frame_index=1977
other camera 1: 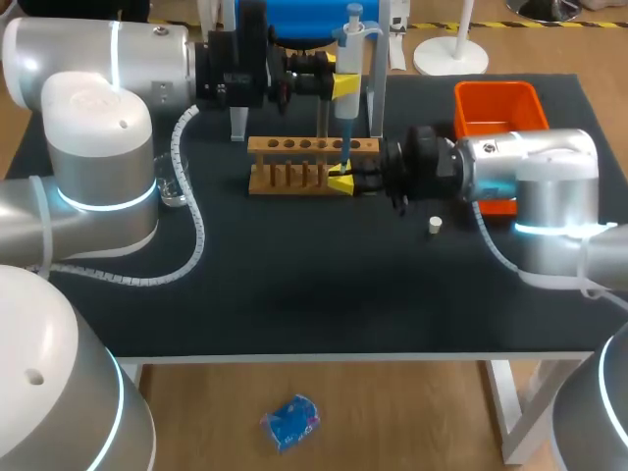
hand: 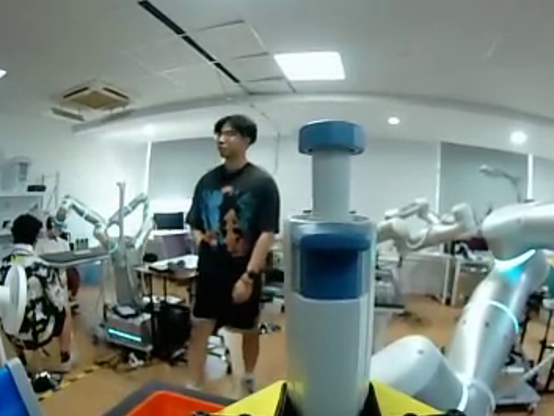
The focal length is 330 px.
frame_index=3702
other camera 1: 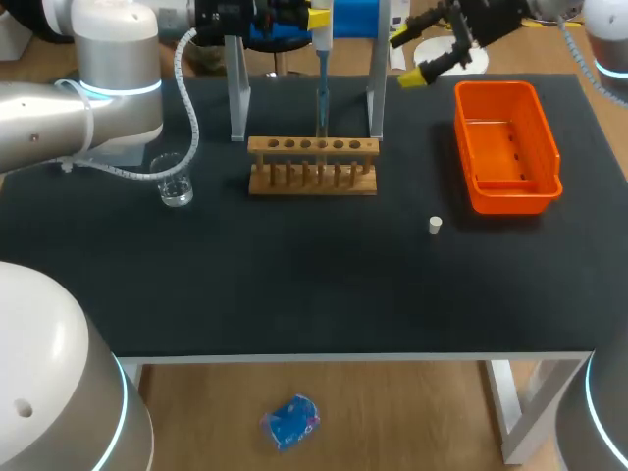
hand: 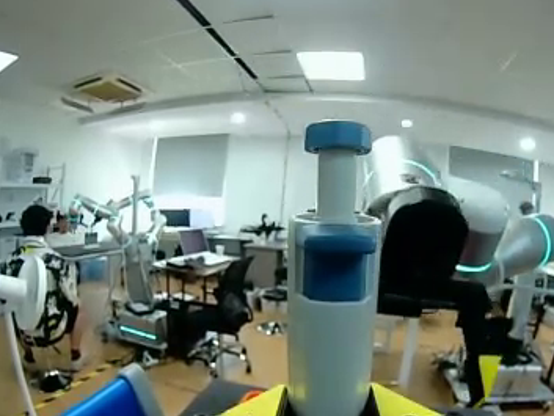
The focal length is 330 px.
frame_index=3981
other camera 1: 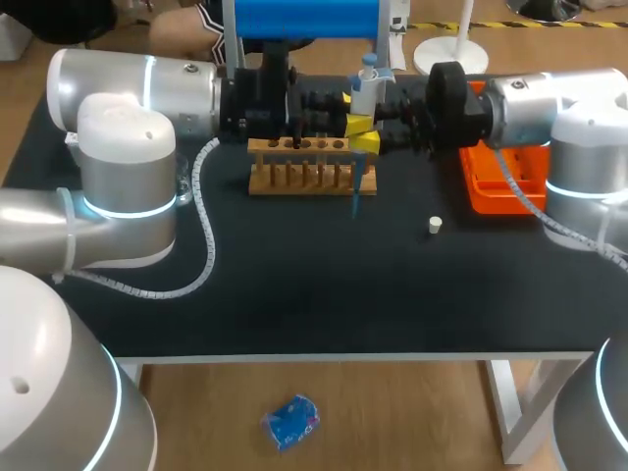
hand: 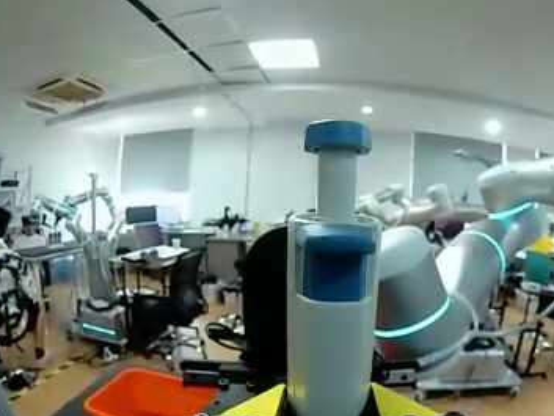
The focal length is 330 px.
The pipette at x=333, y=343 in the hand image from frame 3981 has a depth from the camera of 0.08 metres.
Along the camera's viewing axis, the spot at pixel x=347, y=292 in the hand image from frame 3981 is 0.08 metres out.
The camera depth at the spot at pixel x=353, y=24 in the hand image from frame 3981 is 2.31 metres.
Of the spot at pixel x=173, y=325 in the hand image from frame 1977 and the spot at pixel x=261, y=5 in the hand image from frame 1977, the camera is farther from the spot at pixel x=173, y=325 in the hand image from frame 1977.
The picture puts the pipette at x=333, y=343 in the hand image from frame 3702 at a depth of 0.08 metres.
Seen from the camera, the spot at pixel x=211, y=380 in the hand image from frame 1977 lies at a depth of 2.11 metres.
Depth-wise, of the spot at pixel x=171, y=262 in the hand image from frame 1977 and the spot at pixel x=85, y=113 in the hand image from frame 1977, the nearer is the spot at pixel x=171, y=262 in the hand image from frame 1977.
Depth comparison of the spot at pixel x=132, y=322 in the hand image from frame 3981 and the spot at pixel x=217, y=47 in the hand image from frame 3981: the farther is the spot at pixel x=217, y=47 in the hand image from frame 3981.
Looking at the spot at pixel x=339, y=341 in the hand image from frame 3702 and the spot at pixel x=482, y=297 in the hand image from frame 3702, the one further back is the spot at pixel x=482, y=297 in the hand image from frame 3702.
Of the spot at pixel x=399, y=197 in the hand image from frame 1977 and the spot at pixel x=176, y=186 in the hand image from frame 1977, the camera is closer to the spot at pixel x=399, y=197 in the hand image from frame 1977.
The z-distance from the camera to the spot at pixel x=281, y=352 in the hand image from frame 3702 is 2.62 metres.
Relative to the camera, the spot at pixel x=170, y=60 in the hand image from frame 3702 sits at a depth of 2.98 metres.
